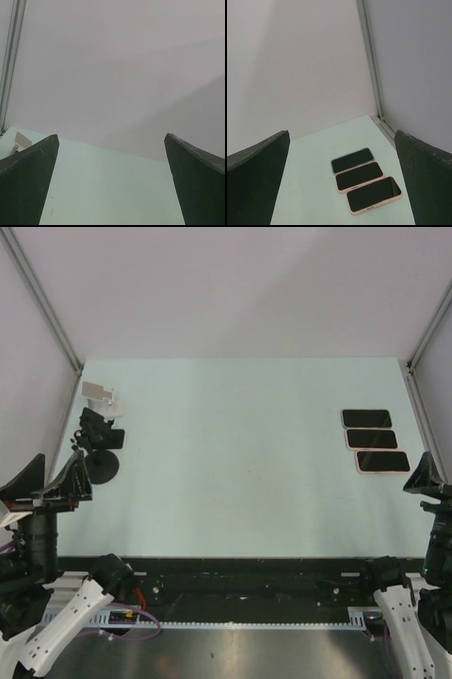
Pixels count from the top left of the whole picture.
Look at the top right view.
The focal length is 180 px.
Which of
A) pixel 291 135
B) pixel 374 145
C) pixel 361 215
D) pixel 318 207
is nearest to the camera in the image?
pixel 361 215

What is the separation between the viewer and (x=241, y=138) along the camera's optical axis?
2.653ft

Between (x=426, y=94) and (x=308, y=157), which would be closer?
(x=426, y=94)

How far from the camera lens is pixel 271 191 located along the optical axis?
11.4cm

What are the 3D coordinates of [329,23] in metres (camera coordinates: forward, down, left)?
(0.688, -0.333, 0.038)

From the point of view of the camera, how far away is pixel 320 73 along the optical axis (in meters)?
0.759

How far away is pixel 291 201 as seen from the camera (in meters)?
0.565

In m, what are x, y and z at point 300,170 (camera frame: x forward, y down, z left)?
(0.674, 0.213, 0.142)

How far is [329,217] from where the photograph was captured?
1.594 ft

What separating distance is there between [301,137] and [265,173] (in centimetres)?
77.4

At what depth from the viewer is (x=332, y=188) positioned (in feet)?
1.853

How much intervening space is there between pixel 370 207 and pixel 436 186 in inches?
17.58

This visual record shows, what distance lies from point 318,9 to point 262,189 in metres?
0.698

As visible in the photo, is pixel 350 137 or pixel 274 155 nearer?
pixel 274 155

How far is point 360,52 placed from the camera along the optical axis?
2.484 feet

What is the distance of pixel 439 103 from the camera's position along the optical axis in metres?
0.433

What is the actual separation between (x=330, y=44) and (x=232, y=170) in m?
0.706
